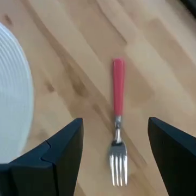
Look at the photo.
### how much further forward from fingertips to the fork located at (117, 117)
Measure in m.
0.152 m

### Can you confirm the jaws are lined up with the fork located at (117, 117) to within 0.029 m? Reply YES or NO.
NO

